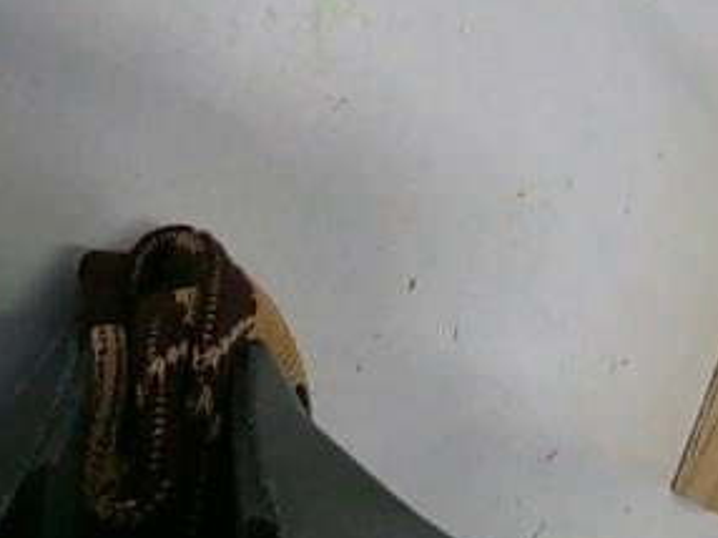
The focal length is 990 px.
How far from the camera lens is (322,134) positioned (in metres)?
0.192

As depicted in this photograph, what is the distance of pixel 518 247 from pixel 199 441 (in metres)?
0.147

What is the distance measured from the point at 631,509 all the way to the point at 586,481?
4.5cm

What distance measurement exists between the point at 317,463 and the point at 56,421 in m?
0.031

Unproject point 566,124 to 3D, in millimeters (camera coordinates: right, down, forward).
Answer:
(52, -37, 259)

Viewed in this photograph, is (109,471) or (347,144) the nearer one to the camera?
(109,471)

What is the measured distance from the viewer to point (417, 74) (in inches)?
8.24

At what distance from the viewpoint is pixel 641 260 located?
0.313m

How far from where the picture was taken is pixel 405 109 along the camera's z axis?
0.688 feet

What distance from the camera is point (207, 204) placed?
17.5cm

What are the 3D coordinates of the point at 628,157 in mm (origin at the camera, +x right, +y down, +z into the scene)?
(75, -32, 289)

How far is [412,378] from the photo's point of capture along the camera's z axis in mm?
240

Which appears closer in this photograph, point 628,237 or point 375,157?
point 375,157

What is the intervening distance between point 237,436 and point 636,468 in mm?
271

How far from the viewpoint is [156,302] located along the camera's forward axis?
0.137 m

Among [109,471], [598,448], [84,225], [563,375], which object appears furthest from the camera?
[598,448]

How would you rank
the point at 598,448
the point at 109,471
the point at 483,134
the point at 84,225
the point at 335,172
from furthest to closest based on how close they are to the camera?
the point at 598,448 > the point at 483,134 > the point at 335,172 > the point at 84,225 > the point at 109,471

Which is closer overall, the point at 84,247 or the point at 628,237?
the point at 84,247

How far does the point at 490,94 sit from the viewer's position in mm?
231

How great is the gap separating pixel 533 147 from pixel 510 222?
0.019m

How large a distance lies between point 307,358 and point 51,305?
6.7 centimetres

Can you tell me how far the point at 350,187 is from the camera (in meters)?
0.203

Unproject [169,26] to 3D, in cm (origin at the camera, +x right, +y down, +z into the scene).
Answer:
(-3.1, -4.0, 15.8)
